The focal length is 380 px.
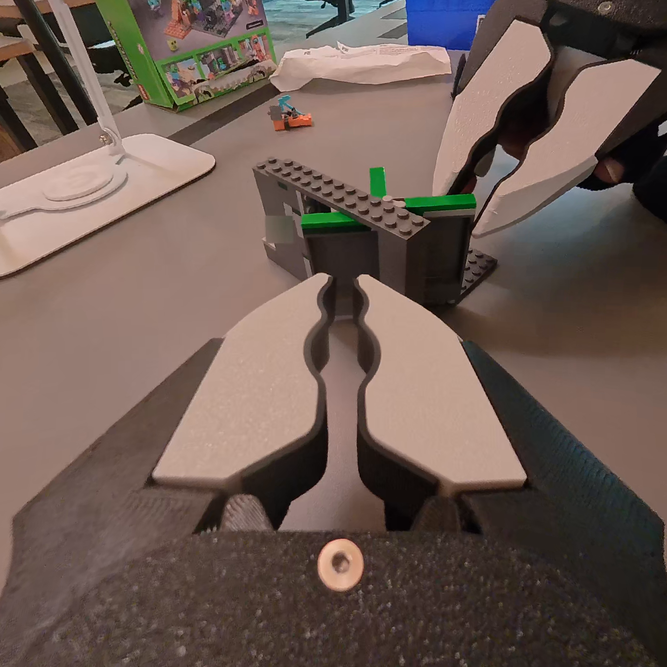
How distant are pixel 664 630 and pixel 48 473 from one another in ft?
0.748

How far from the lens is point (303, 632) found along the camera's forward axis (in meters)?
0.046

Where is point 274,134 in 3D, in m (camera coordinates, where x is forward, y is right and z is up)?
(0.420, -0.067, 0.231)

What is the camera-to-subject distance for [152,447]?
0.071 metres

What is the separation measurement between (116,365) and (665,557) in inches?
10.63

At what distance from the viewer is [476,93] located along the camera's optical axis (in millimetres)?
167

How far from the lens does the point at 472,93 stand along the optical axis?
16.7 cm

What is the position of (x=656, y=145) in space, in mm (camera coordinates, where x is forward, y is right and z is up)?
(157, 145, 84)

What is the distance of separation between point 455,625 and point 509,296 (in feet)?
0.687

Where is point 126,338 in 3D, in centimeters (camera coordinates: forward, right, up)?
(24.0, -12.8, -0.2)

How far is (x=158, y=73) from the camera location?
1.518 feet

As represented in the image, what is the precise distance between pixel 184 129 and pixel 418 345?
49.1cm

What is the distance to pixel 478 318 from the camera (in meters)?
0.217

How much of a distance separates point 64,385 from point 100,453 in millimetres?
190

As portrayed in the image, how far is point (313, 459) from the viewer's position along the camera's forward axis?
7.3 cm

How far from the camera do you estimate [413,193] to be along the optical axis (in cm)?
30.9

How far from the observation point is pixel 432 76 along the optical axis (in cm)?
49.0

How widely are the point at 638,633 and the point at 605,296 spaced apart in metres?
0.216
